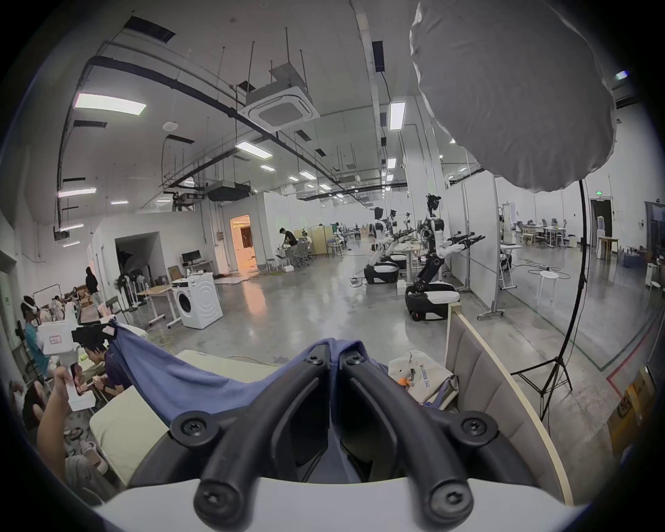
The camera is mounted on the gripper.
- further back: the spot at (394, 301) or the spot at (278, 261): spot at (278, 261)
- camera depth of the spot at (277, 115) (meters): 2.54
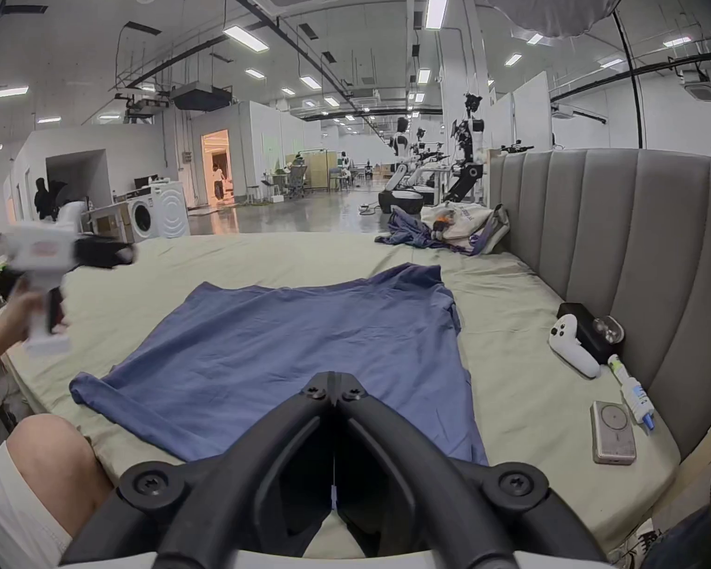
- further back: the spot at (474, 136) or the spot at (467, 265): spot at (474, 136)
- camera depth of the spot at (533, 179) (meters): 0.62
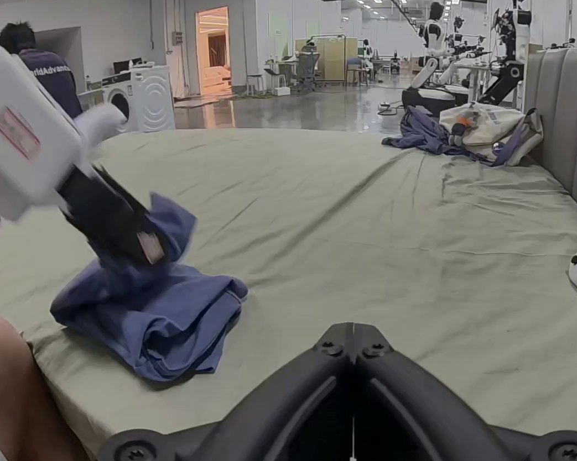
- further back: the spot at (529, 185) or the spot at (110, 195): spot at (529, 185)
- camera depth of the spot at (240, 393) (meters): 0.27
